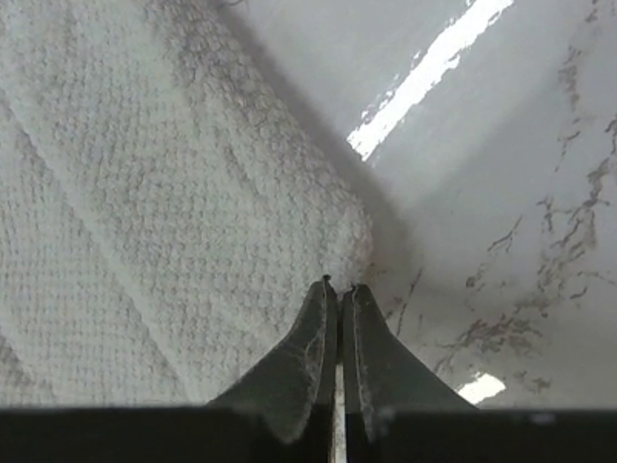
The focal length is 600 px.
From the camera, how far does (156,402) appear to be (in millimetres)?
208

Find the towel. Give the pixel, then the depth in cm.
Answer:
(91, 202), 20.7 cm

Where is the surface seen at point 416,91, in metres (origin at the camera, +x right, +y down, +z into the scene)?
(0.026, -0.033, 0.140)

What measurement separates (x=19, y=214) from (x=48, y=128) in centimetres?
4.0

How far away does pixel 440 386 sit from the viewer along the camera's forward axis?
0.282 ft

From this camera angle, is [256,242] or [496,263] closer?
[496,263]

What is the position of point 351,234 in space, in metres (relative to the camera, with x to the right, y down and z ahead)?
(0.011, 0.001, 0.152)

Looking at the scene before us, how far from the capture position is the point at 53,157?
0.702 ft

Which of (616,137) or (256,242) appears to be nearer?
(616,137)

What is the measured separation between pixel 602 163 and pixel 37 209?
0.626 feet

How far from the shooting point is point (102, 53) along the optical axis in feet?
0.63

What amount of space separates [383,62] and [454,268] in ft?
0.17

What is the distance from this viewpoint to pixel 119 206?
0.20 meters

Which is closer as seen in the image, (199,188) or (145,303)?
(199,188)

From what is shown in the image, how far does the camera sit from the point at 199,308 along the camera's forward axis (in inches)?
7.42

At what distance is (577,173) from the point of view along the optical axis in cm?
12.3

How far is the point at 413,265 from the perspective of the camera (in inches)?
5.91

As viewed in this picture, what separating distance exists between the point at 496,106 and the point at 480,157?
0.01 meters
